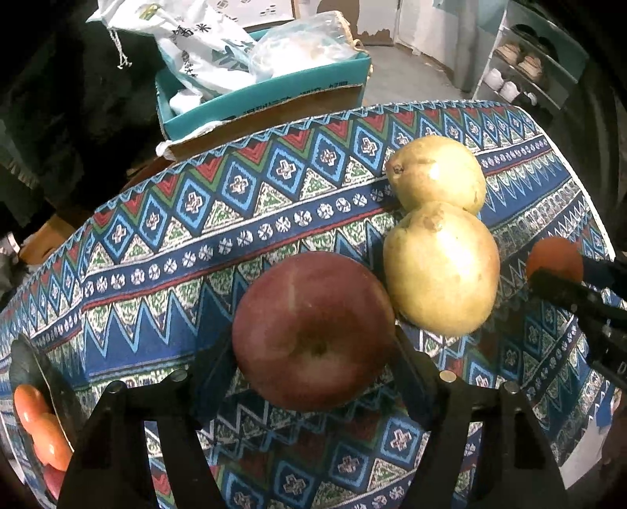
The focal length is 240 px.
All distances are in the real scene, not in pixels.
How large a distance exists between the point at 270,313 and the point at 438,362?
0.400 ft

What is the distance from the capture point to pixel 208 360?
0.08m

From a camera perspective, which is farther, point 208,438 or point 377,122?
point 377,122

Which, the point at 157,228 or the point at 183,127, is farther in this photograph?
the point at 183,127

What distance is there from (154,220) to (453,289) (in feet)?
0.64

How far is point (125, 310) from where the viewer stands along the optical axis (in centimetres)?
12.5

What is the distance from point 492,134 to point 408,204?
7.83 inches

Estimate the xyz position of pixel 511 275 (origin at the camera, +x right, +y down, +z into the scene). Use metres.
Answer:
(0.172, 0.010, 0.153)

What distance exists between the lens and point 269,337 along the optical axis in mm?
81

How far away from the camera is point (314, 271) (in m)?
0.09

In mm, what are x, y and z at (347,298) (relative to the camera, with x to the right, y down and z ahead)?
(13, 12, 85)

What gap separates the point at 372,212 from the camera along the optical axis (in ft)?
0.55

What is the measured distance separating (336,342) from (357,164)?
14.3 centimetres

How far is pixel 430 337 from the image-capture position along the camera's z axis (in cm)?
14.1

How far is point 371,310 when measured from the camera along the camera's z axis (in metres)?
0.09

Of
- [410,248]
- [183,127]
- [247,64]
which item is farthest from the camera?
[247,64]

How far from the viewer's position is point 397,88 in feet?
2.74

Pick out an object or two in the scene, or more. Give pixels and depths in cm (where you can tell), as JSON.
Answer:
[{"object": "shoe rack", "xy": [520, 67]}, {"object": "red apple", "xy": [313, 331], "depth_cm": 8.1}, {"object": "tablecloth", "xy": [243, 219], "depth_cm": 16.1}, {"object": "dark plate", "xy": [39, 376]}]
